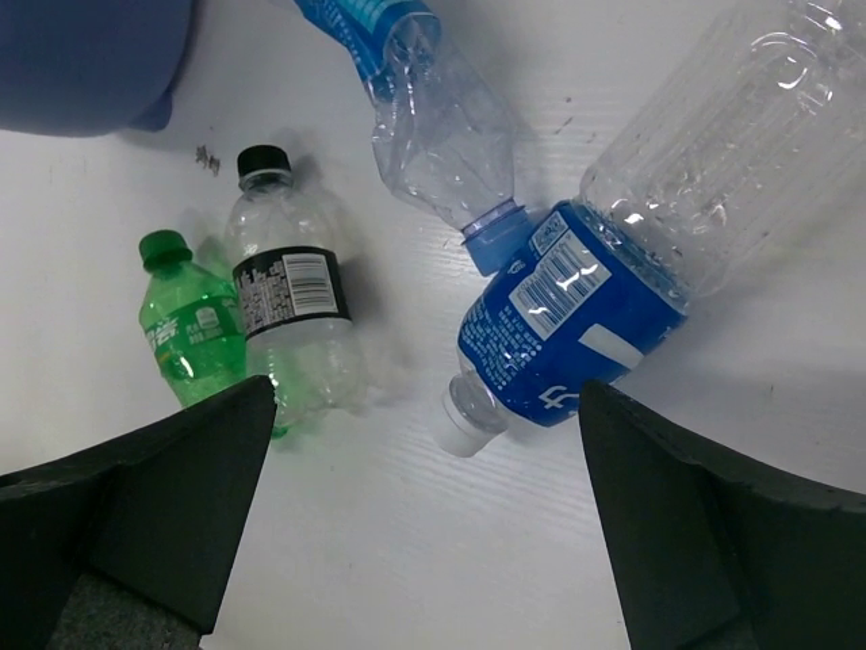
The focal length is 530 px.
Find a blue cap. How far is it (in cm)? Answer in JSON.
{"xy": [494, 243], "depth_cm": 23.4}
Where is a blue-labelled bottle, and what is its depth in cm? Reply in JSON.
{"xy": [750, 136], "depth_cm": 20.3}
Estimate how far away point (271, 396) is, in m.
0.15
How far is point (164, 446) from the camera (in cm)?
9.4
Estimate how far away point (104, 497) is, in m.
0.08
